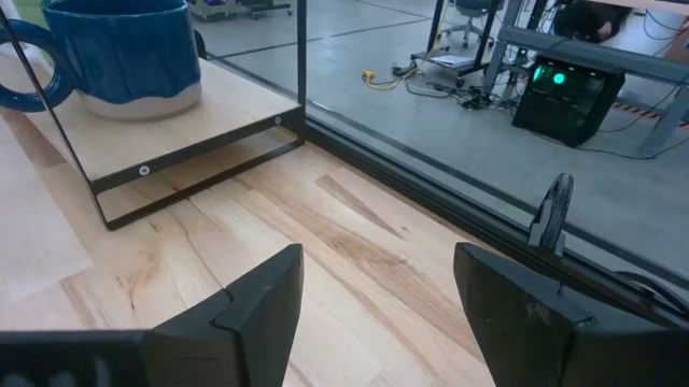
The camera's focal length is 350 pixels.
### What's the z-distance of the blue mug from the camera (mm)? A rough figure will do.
277 mm.

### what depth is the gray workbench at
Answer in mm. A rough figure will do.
2098 mm.

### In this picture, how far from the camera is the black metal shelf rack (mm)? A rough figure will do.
365 mm.

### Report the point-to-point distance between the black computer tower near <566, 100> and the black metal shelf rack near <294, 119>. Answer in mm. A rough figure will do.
2504 mm.

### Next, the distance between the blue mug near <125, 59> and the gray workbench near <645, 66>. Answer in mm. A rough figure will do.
2785 mm.

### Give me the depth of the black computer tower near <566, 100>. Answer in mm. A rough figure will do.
2284 mm.

